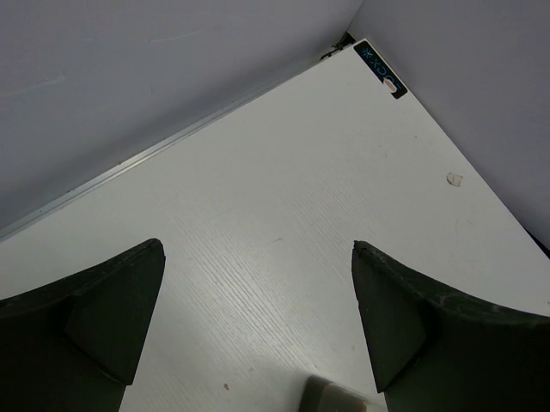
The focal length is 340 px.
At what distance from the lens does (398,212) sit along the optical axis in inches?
18.57

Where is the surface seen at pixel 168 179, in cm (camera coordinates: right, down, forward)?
(-11.6, -3.4, 39.1)

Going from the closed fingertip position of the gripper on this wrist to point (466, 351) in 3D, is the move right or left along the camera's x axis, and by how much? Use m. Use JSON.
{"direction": "right", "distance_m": 0.042}

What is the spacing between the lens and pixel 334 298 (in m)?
0.407

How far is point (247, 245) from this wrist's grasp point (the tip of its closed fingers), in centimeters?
24.7

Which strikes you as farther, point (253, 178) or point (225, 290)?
point (253, 178)

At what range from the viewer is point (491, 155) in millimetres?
526

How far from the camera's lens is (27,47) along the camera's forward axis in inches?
8.63

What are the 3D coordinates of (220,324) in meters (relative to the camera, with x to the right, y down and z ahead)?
(-0.051, 0.124, 0.360)

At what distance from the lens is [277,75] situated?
0.505 metres

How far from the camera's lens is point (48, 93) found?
0.262 m

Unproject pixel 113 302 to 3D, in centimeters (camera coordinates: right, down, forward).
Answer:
(-4.7, 2.8, 10.2)

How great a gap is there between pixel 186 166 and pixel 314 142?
0.590 ft

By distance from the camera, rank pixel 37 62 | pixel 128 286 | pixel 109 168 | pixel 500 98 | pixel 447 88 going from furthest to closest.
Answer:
pixel 447 88
pixel 500 98
pixel 109 168
pixel 37 62
pixel 128 286

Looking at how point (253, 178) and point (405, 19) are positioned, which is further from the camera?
point (405, 19)

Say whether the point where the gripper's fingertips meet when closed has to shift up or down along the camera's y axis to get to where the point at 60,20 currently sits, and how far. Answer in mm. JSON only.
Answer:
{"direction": "up", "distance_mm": 141}

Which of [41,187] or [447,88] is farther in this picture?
[447,88]

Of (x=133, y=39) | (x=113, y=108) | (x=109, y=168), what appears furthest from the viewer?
(x=109, y=168)

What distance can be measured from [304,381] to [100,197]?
0.299m

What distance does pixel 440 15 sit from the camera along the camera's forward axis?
461 millimetres

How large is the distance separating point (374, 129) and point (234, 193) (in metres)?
0.243

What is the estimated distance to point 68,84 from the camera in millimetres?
267

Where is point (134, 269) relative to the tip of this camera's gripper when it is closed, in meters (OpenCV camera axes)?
(-0.041, 0.004, -0.032)

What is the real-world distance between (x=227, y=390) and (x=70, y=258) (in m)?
0.208

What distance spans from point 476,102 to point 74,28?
0.517 m

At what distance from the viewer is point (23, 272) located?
1.055 ft

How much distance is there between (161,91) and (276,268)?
23.5 centimetres
